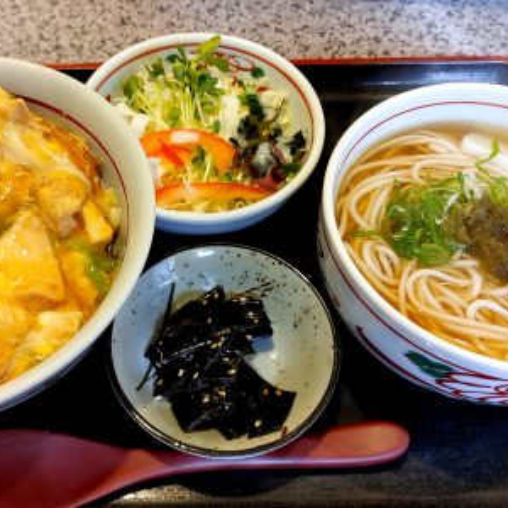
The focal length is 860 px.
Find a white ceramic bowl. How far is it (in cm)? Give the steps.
Pixel: (244, 65)
Edges: (148, 39), (297, 188)
Span in pixels = √((297 - 148)² + (188 - 39)²) = 211 px
Physical span ≈ 10.2 cm
Depth = focal length · physical span / span in pixels = 860 · 10.2 / 211 = 41.6 cm
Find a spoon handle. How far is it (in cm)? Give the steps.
Pixel: (288, 456)
Edges: (88, 493), (407, 439)
Span in pixels = √((407 - 88)² + (493 - 439)²) = 324 px
Physical span ≈ 12.2 cm
Depth = focal length · physical span / span in pixels = 860 · 12.2 / 324 = 32.4 cm
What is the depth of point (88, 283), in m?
0.315
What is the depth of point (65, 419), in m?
0.339
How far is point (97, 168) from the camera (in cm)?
34.3
